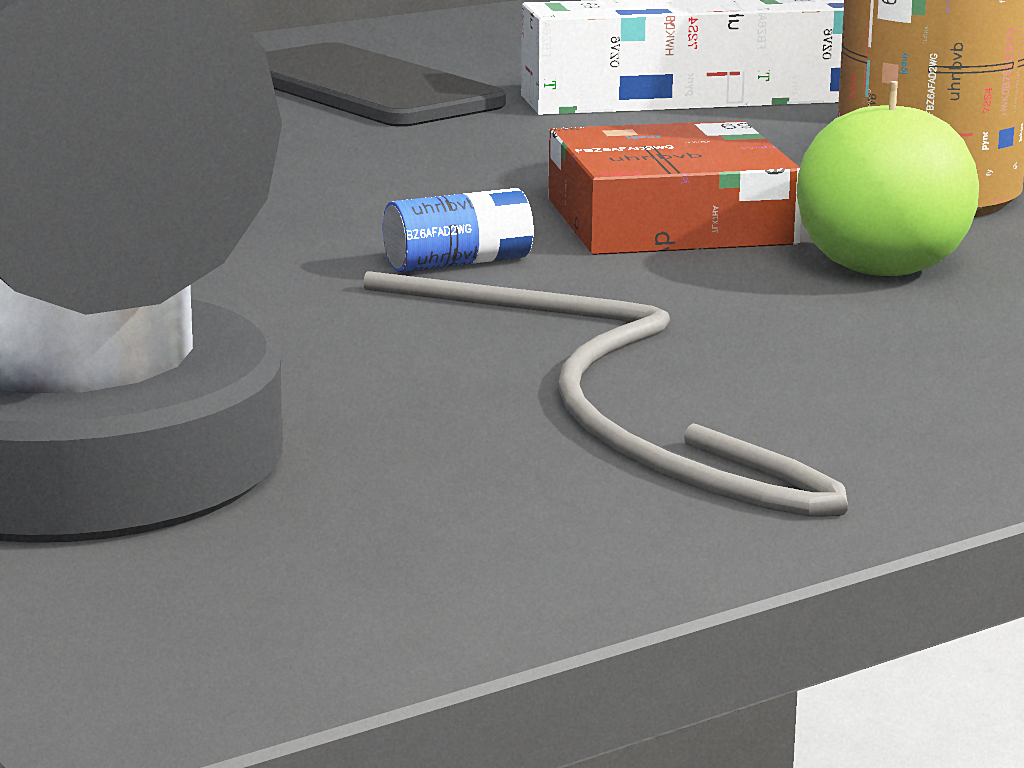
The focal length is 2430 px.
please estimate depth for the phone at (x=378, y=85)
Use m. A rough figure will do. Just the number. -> 1.14
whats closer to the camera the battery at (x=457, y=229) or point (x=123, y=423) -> point (x=123, y=423)
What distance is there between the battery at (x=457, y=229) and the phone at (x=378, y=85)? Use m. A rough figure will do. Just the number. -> 0.27
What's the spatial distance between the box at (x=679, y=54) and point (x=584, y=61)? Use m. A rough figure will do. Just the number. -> 0.04
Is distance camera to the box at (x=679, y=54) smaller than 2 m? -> Yes
